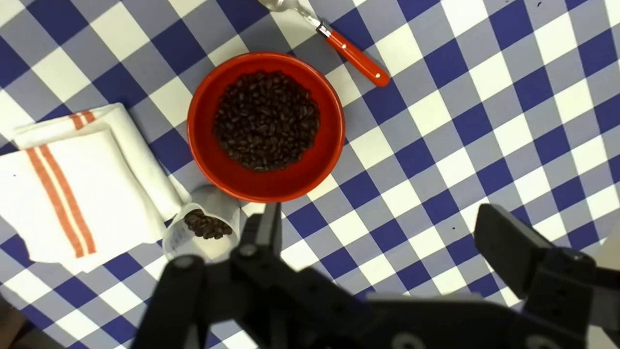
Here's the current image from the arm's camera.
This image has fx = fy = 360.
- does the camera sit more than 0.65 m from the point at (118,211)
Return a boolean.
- false
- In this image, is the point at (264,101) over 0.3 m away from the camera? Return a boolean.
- true
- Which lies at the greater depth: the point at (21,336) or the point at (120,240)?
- the point at (21,336)
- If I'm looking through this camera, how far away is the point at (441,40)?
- 0.399 m
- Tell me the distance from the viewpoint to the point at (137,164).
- 0.405 m
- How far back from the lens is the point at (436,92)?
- 0.423 m
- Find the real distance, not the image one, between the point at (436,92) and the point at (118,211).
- 0.398 m
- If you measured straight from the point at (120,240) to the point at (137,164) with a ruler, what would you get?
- 0.100 m
